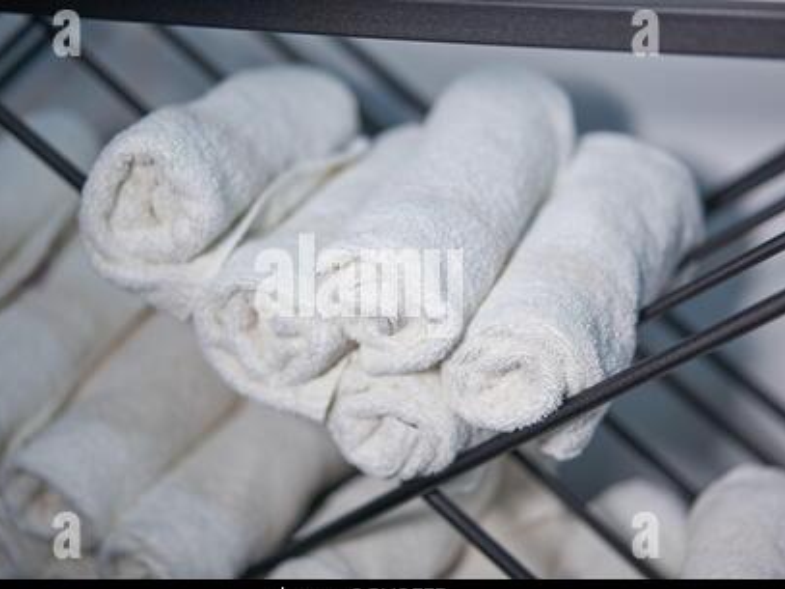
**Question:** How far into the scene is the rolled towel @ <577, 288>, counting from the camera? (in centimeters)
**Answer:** It's about 116.6 cm away.

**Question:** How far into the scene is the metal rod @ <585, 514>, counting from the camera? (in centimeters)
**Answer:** It's about 135.2 cm away.

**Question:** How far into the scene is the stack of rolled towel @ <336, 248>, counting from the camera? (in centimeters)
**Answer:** It's about 111.7 cm away.

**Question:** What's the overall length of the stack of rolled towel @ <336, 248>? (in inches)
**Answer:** around 15.8 in

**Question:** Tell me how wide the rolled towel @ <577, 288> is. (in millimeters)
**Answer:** Around 96 mm, I'd say.

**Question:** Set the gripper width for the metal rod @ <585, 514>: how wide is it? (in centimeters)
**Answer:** My estimate is 0.8 cm.

